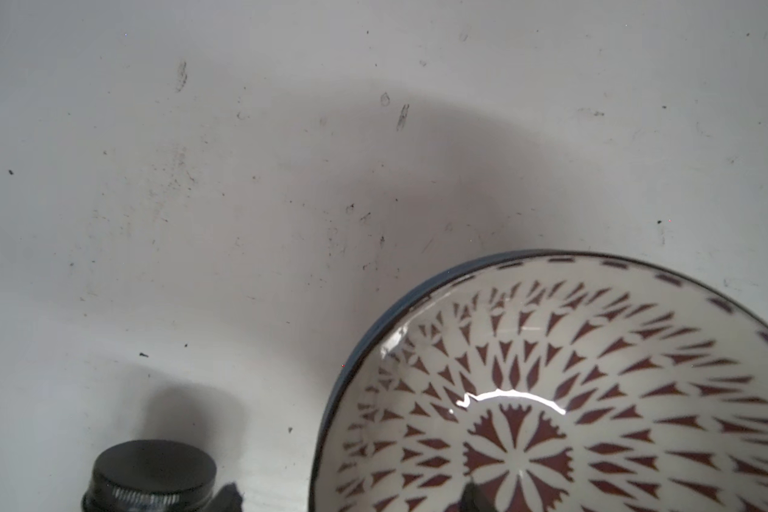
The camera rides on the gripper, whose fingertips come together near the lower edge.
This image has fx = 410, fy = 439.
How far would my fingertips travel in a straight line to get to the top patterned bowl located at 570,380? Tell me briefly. Roughly 79 mm.
